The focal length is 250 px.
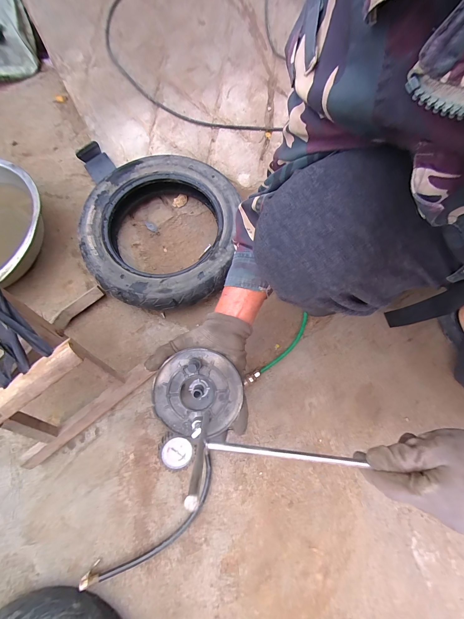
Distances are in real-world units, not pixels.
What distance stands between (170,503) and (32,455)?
0.919 feet

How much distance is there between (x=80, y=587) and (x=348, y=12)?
0.807 meters

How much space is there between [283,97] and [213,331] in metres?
0.767

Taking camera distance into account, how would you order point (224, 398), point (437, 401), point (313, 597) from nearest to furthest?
point (224, 398) → point (313, 597) → point (437, 401)

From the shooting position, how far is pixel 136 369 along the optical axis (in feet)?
1.705

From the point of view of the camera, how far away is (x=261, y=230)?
0.721 ft

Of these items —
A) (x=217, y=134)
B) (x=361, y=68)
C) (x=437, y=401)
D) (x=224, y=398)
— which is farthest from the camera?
(x=217, y=134)

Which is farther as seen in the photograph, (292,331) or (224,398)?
(292,331)

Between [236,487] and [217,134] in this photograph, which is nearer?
[236,487]

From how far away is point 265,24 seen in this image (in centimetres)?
75.2

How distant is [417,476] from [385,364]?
1.150 ft

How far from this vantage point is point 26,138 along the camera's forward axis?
2.398ft

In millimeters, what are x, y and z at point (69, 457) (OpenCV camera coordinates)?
(-330, 299, 501)

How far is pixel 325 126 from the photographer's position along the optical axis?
0.705ft

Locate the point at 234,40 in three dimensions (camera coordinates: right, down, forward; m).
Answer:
(0.008, -0.801, 0.736)

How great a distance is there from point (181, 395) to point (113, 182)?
53.3 centimetres

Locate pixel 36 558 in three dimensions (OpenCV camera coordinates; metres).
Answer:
(-0.370, 0.471, 0.468)

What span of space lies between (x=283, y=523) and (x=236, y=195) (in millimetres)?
703

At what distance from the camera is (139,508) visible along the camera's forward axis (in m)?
0.486

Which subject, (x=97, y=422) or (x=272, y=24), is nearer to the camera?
(x=97, y=422)

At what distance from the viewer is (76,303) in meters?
0.553

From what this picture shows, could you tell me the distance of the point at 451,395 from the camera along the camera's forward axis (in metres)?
0.536

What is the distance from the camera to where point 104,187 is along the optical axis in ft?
1.884
